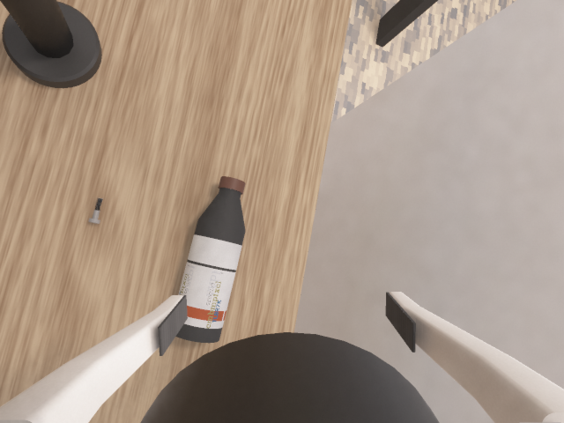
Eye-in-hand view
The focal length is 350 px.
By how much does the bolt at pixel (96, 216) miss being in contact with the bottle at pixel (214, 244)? 0.102 metres
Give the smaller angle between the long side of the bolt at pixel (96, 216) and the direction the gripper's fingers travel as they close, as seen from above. 78 degrees
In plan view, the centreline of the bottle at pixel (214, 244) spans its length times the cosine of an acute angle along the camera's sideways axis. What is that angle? 77 degrees
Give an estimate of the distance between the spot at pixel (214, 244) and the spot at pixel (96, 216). 0.134 metres
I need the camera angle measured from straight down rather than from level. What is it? 20 degrees
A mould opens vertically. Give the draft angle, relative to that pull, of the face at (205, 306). 90 degrees
